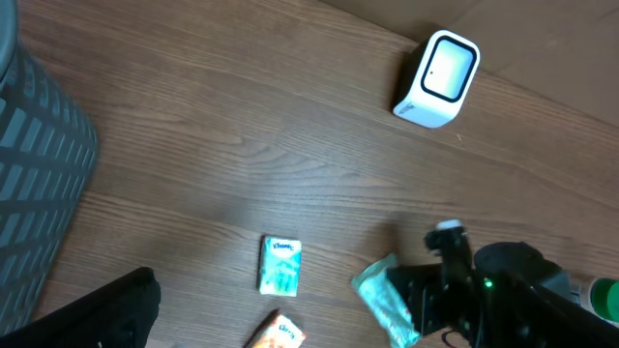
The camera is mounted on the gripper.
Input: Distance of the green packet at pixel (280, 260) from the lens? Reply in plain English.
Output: Roughly 0.418 metres.
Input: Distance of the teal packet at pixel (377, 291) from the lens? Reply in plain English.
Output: Roughly 0.470 metres.
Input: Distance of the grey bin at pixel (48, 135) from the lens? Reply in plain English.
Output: Roughly 0.259 metres.
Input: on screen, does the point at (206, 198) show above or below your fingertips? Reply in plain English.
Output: In the photo, the point at (206, 198) is above the fingertips.
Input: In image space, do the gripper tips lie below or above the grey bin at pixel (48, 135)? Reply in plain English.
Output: In the picture, the gripper tips are below the grey bin at pixel (48, 135).
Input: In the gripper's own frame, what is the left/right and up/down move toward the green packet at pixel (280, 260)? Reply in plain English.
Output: To center the green packet at pixel (280, 260) on the tool axis, the gripper moves 0.040 metres left and 0.214 metres down.
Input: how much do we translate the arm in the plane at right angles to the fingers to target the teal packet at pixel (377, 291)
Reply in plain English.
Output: 0.100 metres right and 0.292 metres down in the gripper's own frame.
